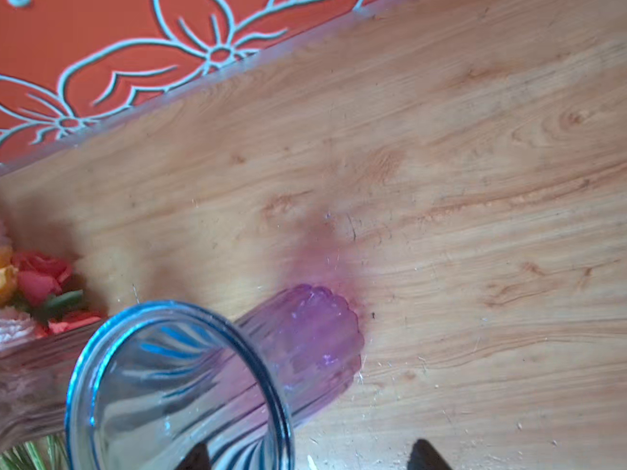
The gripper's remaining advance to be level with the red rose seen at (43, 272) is 28 cm.
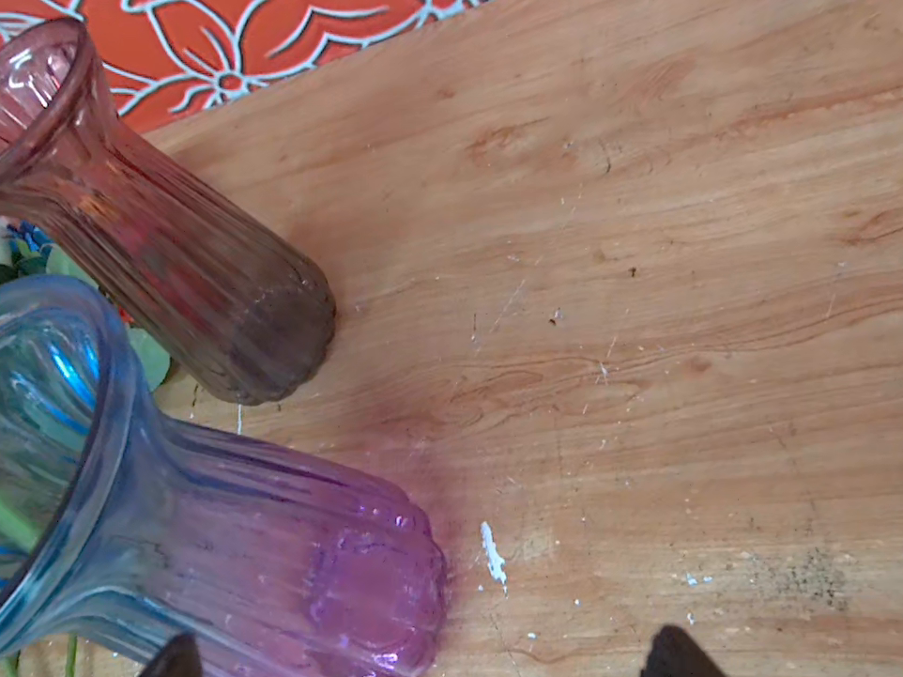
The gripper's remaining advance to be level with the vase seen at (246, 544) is 9 cm.
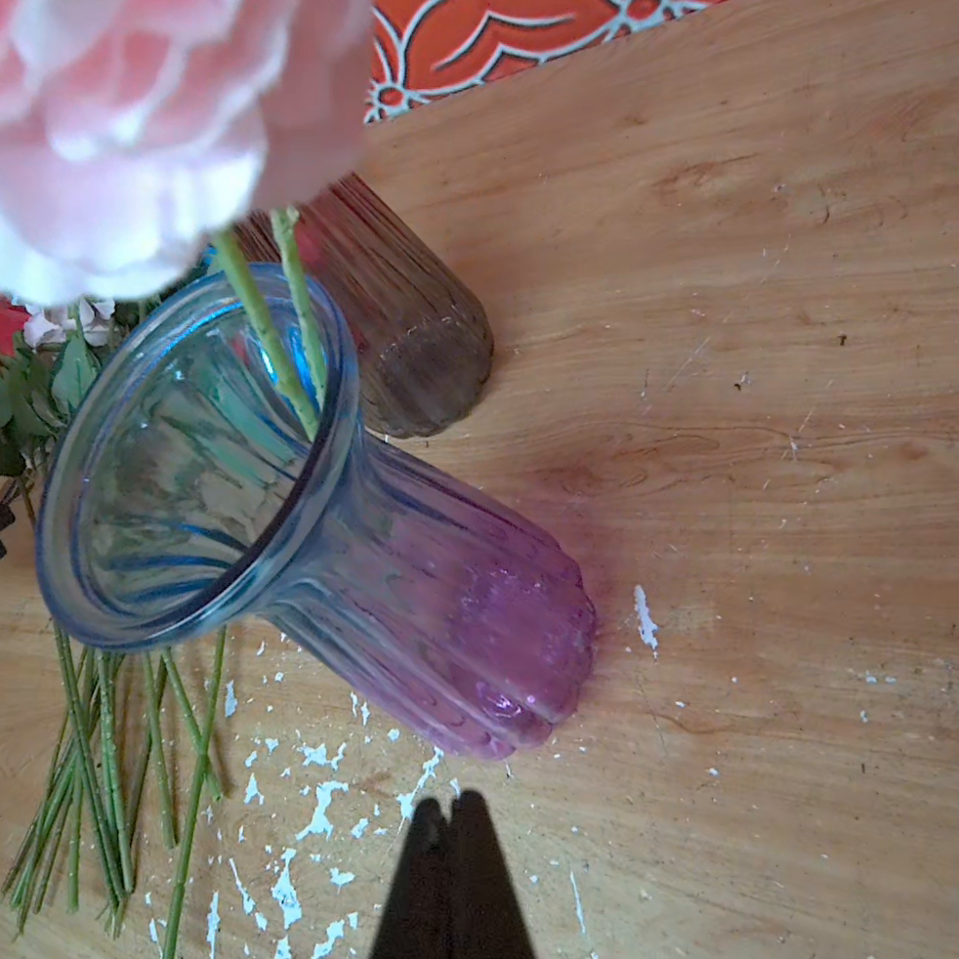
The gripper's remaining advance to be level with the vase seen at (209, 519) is 11 cm.
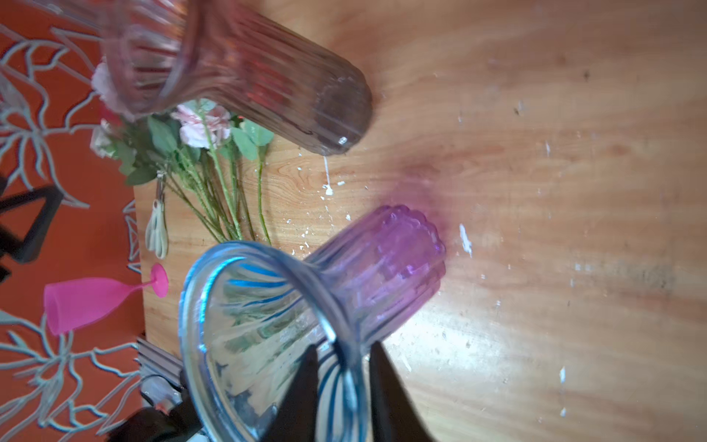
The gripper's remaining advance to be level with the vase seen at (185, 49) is 8 cm.
